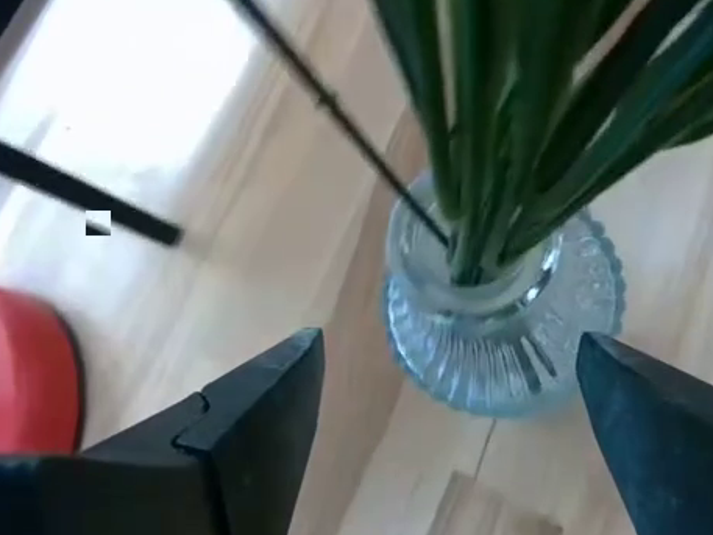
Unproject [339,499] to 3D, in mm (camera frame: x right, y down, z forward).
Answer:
(-6, 94, 205)

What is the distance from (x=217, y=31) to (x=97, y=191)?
0.441ft

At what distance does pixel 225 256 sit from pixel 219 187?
39mm

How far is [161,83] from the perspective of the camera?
1.019ft

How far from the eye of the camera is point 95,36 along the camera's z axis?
345 mm

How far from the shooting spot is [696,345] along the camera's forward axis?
6.64 inches

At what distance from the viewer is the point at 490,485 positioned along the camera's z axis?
184 mm

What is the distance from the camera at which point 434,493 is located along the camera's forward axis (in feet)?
0.627

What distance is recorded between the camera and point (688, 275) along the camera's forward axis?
0.176 meters

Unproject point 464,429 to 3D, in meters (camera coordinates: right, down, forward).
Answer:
(0.042, 0.063, 0.193)

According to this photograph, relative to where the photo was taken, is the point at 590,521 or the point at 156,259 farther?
the point at 156,259

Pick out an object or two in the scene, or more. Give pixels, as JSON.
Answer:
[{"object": "ribbed glass vase", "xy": [504, 337]}, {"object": "shoulder", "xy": [596, 304]}]

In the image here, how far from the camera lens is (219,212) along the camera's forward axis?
0.268 metres

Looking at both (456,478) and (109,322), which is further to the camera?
(109,322)

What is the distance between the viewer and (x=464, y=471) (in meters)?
0.189

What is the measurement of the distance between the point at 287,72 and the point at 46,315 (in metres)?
0.180

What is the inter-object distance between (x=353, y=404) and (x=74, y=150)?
0.777 feet

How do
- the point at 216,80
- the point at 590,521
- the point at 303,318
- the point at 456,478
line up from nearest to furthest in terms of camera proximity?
the point at 590,521 → the point at 456,478 → the point at 303,318 → the point at 216,80
